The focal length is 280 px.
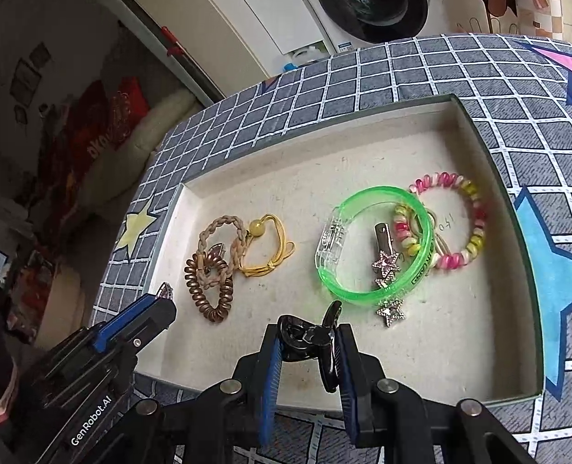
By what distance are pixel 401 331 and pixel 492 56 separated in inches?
13.16

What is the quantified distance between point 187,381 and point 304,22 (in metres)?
1.456

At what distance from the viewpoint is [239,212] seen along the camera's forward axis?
26.8 cm

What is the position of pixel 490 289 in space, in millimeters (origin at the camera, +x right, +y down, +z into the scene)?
(113, 29, 123)

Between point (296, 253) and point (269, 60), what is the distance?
1.265m

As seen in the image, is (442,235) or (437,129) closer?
(442,235)

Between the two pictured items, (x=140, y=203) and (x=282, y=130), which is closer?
(x=282, y=130)

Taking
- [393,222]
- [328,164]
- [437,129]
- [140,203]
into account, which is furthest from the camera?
[140,203]

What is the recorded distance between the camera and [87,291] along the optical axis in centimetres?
168.5

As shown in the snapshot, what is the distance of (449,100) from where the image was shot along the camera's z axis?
0.175 m

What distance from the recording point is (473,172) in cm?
16.0

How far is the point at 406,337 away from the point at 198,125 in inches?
19.06

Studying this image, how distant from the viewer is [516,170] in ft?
0.488

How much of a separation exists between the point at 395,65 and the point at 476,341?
0.318 m

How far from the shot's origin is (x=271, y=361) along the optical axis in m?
0.087

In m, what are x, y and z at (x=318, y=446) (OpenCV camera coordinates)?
(0.017, 0.125, 0.129)

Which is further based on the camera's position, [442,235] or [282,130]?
[282,130]

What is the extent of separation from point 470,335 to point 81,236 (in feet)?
10.274

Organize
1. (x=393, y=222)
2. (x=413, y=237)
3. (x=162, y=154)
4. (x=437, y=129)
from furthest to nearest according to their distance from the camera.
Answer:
(x=162, y=154) → (x=437, y=129) → (x=393, y=222) → (x=413, y=237)

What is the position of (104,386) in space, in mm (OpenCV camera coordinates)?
(-90, 71, 99)

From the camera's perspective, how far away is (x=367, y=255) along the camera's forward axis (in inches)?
6.91

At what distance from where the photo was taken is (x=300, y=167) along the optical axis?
256 mm

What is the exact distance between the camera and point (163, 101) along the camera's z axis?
44.85 inches
